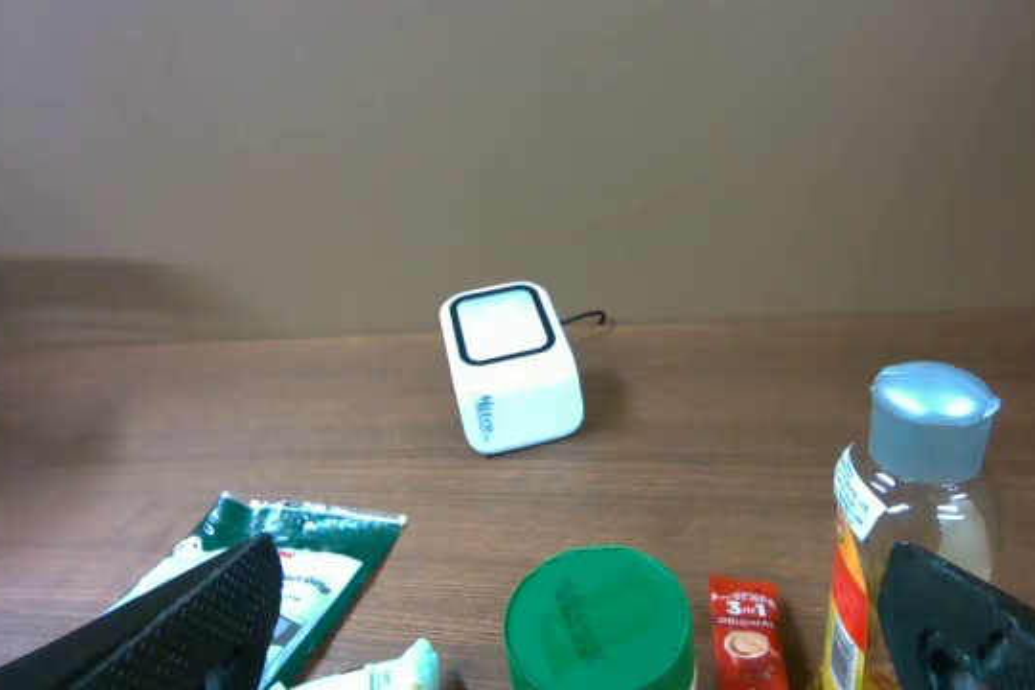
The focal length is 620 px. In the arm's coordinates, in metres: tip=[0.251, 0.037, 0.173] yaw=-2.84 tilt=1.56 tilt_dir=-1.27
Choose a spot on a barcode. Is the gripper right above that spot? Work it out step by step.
Barcode: pixel (848, 662)
Going straight down, the gripper lands: below the image
Gap right in the image: about 0.081 m
Gap up in the image: about 0.082 m
Image right, in the arm's axes = (cos(yaw), sin(yaw)) = (cos(-2.84), sin(-2.84)) = (-0.955, -0.297)
Image up, in the arm's axes = (-sin(yaw), cos(yaw)) = (0.297, -0.955)
Move = gap right * image right + gap up * image up = 0.081 * (-0.955, -0.297) + 0.082 * (0.297, -0.955) = (-0.053, -0.102) m
New position = tip + move = (0.251, 0.037) + (-0.053, -0.102) = (0.198, -0.065) m
Distance to move = sqrt((-0.053)^2 + (-0.102)^2) = 0.115 m
Lined up (within 0.02 m)? 0.115 >= 0.02, so no
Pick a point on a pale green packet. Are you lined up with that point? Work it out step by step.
Pale green packet: pixel (332, 539)
Going straight down, the gripper lands: below the image
Gap right in the image: about -0.177 m
Gap up in the image: about 0.223 m
Image right, in the arm's axes = (cos(yaw), sin(yaw)) = (cos(-2.84), sin(-2.84)) = (-0.955, -0.297)
Image up, in the arm's axes = (-sin(yaw), cos(yaw)) = (0.297, -0.955)
Move = gap right * image right + gap up * image up = -0.177 * (-0.955, -0.297) + 0.223 * (0.297, -0.955) = (0.235, -0.160) m
New position = tip + move = (0.251, 0.037) + (0.235, -0.160) = (0.486, -0.123) m
Distance to move = sqrt(0.235^2 + (-0.160)^2) = 0.284 m
Lined up (within 0.02 m)? 0.284 >= 0.02, so no
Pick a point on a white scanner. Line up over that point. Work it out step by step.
White scanner: pixel (503, 334)
Going straight down, the gripper lands: below the image
Gap right in the image: about -0.074 m
Gap up in the image: about 0.354 m
Image right, in the arm's axes = (cos(yaw), sin(yaw)) = (cos(-2.84), sin(-2.84)) = (-0.955, -0.297)
Image up, in the arm's axes = (-sin(yaw), cos(yaw)) = (0.297, -0.955)
Move = gap right * image right + gap up * image up = -0.074 * (-0.955, -0.297) + 0.354 * (0.297, -0.955) = (0.176, -0.316) m
New position = tip + move = (0.251, 0.037) + (0.176, -0.316) = (0.427, -0.279) m
Distance to move = sqrt(0.176^2 + (-0.316)^2) = 0.362 m
Lined up to begin with (within 0.02 m)? 0.362 >= 0.02, so no
